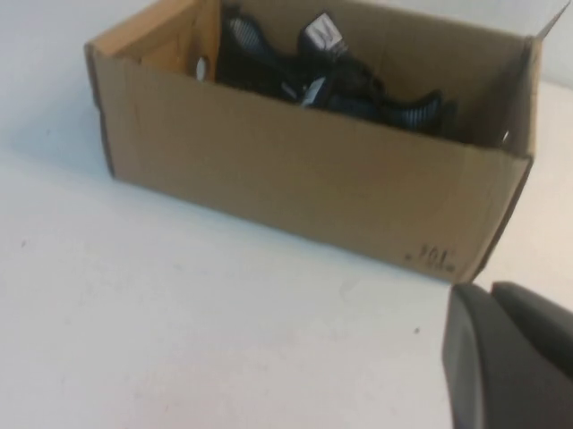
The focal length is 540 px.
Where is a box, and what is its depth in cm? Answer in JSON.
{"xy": [418, 203], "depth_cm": 35.1}
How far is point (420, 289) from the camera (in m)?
0.389
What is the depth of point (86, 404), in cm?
32.5
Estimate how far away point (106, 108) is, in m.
0.421
